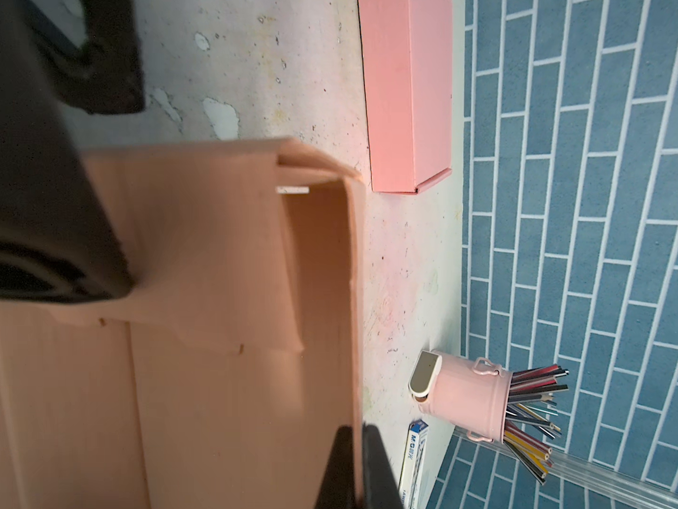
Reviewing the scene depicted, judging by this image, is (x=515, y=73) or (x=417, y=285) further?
(x=515, y=73)

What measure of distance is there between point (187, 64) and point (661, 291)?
2.174 ft

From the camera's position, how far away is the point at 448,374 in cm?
45.1

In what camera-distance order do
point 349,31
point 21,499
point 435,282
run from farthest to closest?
point 435,282, point 349,31, point 21,499

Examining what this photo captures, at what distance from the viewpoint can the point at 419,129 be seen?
0.270 meters

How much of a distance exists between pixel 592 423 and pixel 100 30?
83.9 cm

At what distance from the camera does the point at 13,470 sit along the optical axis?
10.6 centimetres

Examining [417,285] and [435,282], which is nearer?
[417,285]

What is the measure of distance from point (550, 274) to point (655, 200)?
0.569ft

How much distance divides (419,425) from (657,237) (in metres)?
0.435

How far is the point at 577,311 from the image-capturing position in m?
0.546

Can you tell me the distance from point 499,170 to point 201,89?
20.61 inches

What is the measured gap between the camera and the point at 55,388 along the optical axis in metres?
0.116

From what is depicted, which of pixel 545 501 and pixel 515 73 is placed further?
pixel 545 501

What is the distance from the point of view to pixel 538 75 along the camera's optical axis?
1.554 ft

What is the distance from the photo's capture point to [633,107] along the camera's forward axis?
0.425 metres

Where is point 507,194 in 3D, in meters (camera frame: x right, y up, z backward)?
(0.297, 0.097, -0.550)

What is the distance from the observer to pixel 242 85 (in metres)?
0.174

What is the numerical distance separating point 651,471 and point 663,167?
52.9 cm

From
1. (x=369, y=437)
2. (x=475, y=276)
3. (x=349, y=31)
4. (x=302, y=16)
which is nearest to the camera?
(x=369, y=437)

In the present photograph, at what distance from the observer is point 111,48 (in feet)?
0.272

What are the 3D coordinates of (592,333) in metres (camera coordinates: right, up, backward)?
(0.449, -0.130, -0.544)

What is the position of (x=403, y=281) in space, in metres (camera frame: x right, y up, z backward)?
(0.079, -0.030, -0.379)
